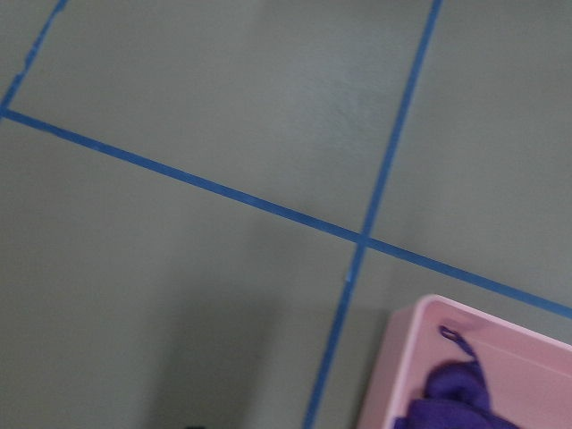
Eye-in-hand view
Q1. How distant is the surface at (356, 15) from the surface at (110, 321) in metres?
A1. 0.421

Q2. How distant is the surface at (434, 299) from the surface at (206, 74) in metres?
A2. 0.328

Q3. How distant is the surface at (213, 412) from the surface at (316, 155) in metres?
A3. 0.270

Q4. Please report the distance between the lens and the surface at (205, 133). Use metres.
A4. 0.439

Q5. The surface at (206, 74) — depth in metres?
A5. 0.453

